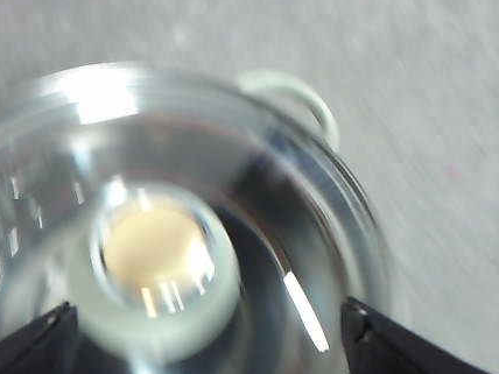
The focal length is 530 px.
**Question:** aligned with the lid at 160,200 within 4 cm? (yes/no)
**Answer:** Yes

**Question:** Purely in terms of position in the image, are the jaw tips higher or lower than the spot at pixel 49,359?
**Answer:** Higher

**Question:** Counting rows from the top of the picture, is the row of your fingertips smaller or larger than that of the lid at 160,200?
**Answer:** Larger

